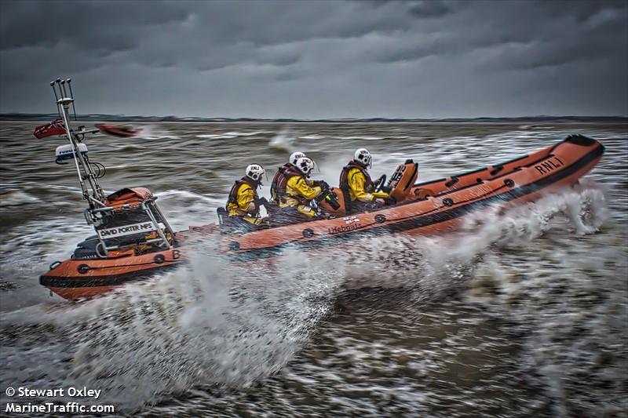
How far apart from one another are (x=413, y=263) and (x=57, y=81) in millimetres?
4340

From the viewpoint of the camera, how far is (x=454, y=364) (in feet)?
14.5

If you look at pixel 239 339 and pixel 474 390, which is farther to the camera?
pixel 239 339

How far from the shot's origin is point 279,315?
5.31m

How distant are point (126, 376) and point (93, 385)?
271 mm

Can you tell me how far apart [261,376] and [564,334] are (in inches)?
106

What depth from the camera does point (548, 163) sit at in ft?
22.9

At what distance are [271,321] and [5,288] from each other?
3532 mm

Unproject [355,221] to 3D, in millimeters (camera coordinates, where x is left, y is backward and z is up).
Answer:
(-487, -6098, -146)

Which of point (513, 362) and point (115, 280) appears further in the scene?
point (115, 280)

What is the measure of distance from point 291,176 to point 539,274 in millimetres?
3066

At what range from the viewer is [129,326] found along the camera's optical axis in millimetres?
5109

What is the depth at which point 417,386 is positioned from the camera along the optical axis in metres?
4.20

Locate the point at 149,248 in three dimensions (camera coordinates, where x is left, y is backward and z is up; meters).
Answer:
(1.86, -5.94, -0.44)

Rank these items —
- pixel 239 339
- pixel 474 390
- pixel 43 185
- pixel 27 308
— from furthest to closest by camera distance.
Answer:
pixel 43 185 → pixel 27 308 → pixel 239 339 → pixel 474 390

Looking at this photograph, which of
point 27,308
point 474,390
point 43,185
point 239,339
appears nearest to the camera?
point 474,390

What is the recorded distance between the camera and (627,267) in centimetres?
612

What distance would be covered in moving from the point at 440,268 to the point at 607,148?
457 inches

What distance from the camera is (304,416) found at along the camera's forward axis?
392 cm

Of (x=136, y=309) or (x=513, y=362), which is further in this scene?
(x=136, y=309)

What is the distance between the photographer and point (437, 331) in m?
4.95

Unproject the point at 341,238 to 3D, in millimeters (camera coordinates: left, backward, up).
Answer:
(-310, -6016, -341)

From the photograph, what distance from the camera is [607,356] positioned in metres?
4.31
